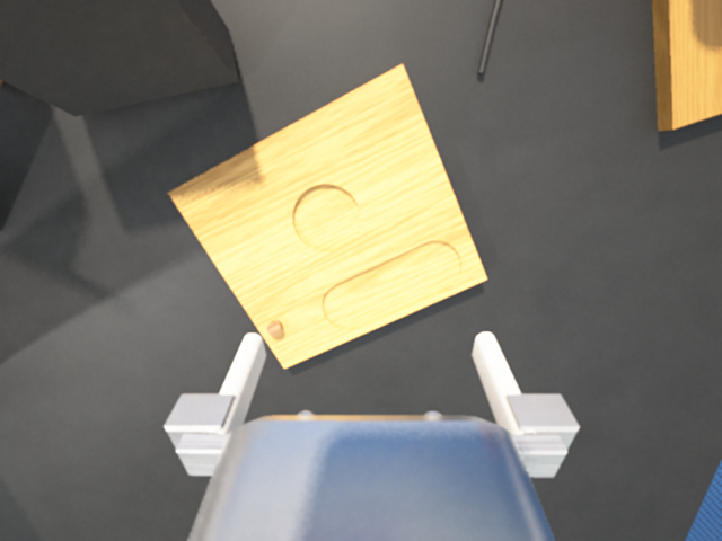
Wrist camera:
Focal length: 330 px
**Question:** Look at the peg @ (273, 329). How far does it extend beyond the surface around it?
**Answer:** 0.007 metres

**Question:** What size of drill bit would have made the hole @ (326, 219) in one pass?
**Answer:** 0.052 metres

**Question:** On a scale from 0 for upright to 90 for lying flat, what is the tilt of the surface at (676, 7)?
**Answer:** 89°

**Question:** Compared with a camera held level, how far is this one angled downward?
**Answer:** 72°

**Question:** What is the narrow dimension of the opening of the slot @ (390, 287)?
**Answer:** 0.044 metres

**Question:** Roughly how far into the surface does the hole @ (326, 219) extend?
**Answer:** 0.004 metres

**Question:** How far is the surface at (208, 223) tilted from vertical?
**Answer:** 90°

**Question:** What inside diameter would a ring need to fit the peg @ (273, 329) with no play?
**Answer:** 0.012 metres

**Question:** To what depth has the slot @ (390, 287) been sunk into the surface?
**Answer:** 0.003 metres

